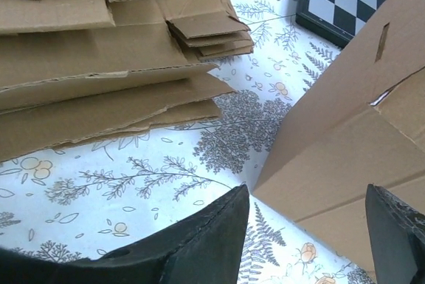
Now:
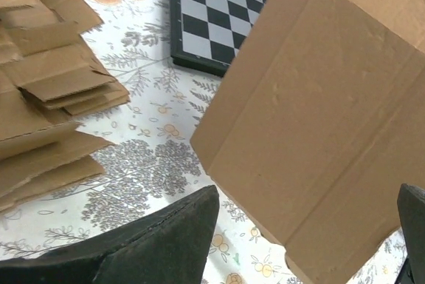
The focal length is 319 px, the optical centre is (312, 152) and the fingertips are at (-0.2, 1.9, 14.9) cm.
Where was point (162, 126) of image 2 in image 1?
[274, 82]
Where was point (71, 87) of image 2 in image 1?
[210, 29]
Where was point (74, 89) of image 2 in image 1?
[212, 32]
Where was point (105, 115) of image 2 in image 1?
[228, 61]
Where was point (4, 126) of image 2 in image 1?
[151, 55]
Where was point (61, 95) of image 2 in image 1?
[201, 35]
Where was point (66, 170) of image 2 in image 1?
[191, 107]
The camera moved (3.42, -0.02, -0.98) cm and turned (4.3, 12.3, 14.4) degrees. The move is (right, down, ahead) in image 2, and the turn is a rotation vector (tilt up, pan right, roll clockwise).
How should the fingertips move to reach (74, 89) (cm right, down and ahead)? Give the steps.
In image 1: (212, 32)
Lens distortion: too large to triangulate
Estimated depth ≈ 24.7 cm
Right of the camera ≈ -18.8 cm
Down from the camera ≈ -4.9 cm
Offset = (right, down, depth) - fingertips = (-18.8, -4.9, 24.7) - (-0.2, 1.9, 14.9) = (-18.6, -6.8, 9.8) cm
Between the fingers? no
